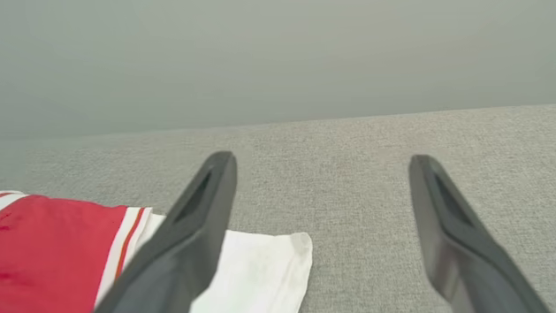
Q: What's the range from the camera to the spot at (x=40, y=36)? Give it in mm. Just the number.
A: 649
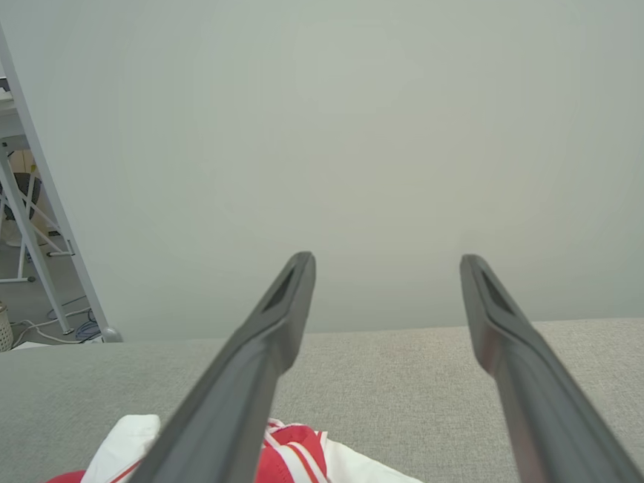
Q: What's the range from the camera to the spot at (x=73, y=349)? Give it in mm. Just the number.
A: 585
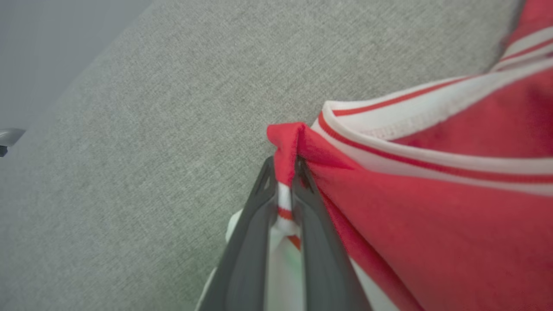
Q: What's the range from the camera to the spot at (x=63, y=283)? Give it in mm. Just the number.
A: 115
